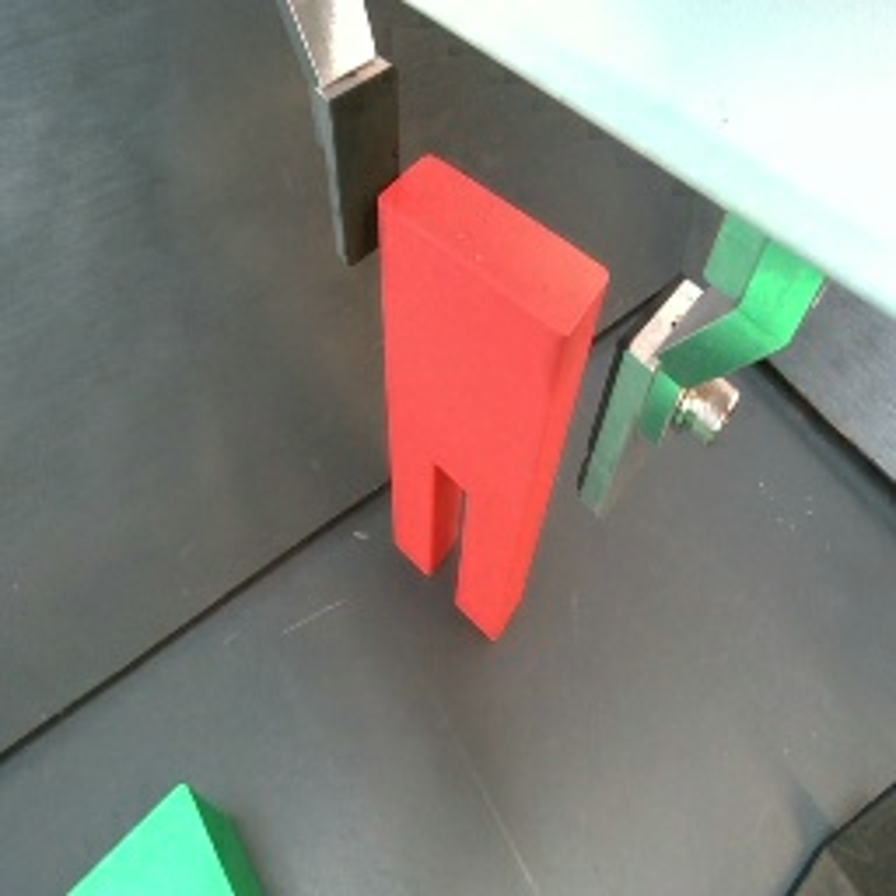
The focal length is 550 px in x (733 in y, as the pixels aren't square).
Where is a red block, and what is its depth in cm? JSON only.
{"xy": [491, 316], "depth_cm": 15.1}
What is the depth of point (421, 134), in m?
0.27
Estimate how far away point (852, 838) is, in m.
0.21
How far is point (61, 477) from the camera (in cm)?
22.0
